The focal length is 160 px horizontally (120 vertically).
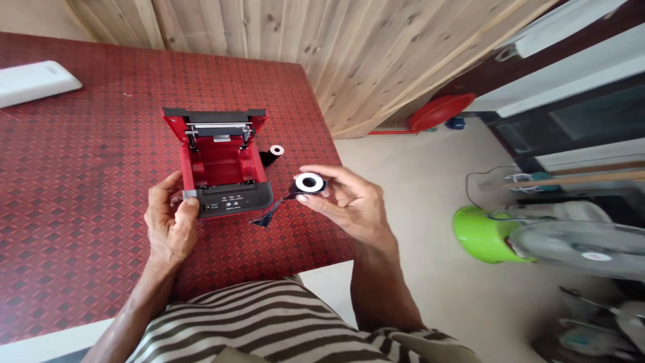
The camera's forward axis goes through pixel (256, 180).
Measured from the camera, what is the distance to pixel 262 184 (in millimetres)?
237

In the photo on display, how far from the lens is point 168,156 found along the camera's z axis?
1.048ft

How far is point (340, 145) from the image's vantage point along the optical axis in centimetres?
149.7

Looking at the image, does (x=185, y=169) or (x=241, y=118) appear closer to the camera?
(x=241, y=118)

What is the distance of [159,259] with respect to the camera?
19.7 centimetres

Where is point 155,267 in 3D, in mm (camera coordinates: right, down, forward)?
(-122, 140, 196)

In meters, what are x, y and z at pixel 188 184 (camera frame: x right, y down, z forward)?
(-0.096, 0.009, 0.227)

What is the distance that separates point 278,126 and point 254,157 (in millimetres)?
196

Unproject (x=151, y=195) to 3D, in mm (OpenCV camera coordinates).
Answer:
(-139, 28, 215)

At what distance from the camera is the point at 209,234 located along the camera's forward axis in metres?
0.290

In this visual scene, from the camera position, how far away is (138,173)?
301mm

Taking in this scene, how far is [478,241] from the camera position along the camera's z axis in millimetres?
1591

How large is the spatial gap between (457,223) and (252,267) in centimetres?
229.6

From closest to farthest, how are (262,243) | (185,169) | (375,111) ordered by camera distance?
(185,169) → (262,243) → (375,111)

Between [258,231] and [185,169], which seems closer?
[185,169]

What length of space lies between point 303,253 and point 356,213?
0.188 metres

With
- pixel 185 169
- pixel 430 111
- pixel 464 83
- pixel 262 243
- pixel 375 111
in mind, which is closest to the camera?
pixel 185 169

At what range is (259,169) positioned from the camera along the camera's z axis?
257mm

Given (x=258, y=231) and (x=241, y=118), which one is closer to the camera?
(x=241, y=118)

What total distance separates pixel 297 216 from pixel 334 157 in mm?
218

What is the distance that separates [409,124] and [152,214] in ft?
7.283

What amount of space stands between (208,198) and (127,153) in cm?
22.8

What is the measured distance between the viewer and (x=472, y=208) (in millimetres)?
1628
